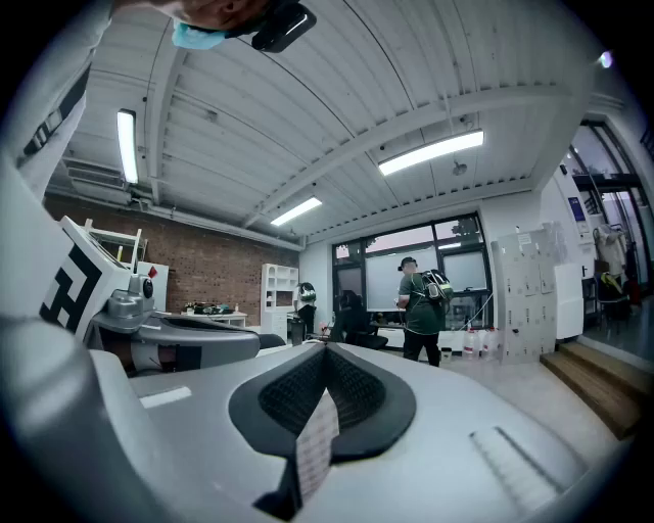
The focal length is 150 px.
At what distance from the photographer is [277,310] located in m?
3.635

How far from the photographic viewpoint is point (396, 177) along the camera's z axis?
83.66 inches

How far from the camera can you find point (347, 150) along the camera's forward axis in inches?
60.04

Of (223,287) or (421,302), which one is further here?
(223,287)

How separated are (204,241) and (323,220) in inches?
107.37

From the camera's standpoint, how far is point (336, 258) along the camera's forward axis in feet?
14.135

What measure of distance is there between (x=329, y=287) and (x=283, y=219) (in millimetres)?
2152

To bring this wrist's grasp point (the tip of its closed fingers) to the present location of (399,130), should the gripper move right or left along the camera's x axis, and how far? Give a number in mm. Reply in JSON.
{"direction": "right", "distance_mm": 735}

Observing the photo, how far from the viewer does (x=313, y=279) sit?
4.310 metres

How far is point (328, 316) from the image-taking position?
3.866 metres

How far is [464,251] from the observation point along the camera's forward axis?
2.409 meters

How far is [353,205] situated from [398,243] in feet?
4.383

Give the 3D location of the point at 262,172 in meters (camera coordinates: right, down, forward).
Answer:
(-0.941, -1.388, 1.976)

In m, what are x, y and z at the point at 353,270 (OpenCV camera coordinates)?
(0.686, 0.097, 3.923)

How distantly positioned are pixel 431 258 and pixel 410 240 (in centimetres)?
61.5

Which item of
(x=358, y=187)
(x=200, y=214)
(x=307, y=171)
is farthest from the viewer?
(x=200, y=214)

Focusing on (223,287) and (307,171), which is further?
(223,287)

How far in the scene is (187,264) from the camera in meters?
2.524

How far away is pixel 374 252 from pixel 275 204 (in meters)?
2.453

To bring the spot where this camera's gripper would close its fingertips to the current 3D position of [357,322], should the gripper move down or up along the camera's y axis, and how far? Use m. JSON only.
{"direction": "down", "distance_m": 0.821}

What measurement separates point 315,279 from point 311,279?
0.161 meters

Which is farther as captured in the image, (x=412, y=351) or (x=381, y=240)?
(x=381, y=240)

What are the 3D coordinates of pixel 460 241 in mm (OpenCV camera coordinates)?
(2638, -491, 2472)

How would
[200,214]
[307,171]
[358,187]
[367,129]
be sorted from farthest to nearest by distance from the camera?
[200,214] → [358,187] → [307,171] → [367,129]

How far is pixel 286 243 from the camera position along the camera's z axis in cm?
408.4

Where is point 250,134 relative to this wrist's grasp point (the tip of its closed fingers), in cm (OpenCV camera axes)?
(-85.1, -156.1, 123.7)

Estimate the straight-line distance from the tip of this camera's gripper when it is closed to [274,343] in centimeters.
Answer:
141.4
